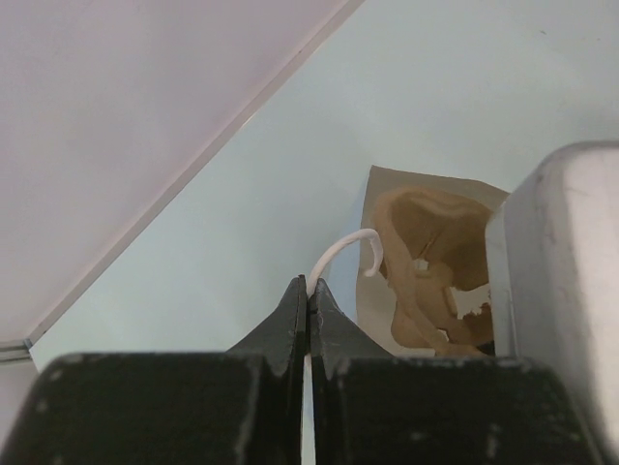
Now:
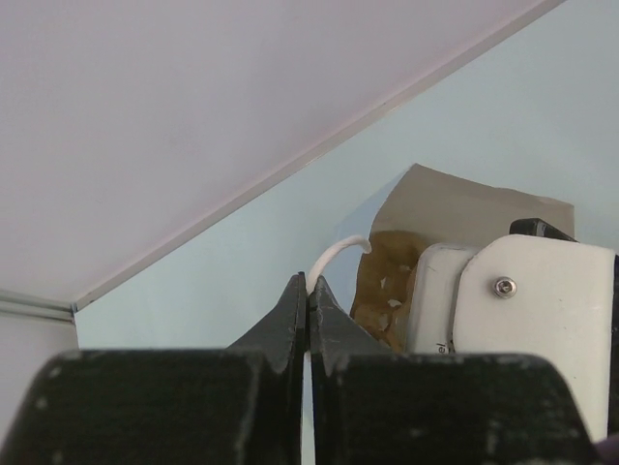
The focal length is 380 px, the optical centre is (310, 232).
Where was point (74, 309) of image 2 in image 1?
[28, 344]
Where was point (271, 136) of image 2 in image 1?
[183, 113]
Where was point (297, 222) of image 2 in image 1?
[235, 199]
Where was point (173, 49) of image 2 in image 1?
[29, 38]
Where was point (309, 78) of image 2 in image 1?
[205, 41]
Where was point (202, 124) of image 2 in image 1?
[99, 118]
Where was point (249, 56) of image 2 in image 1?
[126, 29]
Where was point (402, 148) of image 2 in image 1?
[326, 96]
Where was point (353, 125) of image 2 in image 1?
[270, 82]
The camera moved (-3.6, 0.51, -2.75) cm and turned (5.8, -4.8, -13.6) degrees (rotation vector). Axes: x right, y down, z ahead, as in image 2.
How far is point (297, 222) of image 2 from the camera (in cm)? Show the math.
Match in image 1: (235, 199)
Lens distortion: small
Corrected for the turn = (235, 199) rotated by (-5.8, 4.8, 13.6) degrees = (273, 225)
Parallax in x = 273 - 297 = -24 px
Pixels from centre = 273 - 310 = -37 px
Depth = (focal length × move right - pixels from centre × move ahead) / parallax = (380 × (-3.6) - (-37) × (-2.75)) / (-24) = (-1368 - 101.75) / (-24) = -1469.75 / (-24) = 61.2 cm
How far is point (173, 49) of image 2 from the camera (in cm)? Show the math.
Match in image 1: (29, 38)
Lens distortion: small
Corrected for the turn = (29, 38) rotated by (-5.8, 4.8, 13.6) degrees = (130, 42)
Parallax in x = 130 - 173 = -43 px
Pixels from centre = 130 - 310 = -180 px
Depth = (focal length × move right - pixels from centre × move ahead) / parallax = (380 × (-3.6) - (-180) × (-2.75)) / (-43) = (-1368 - 495) / (-43) = -1863 / (-43) = 43.3 cm
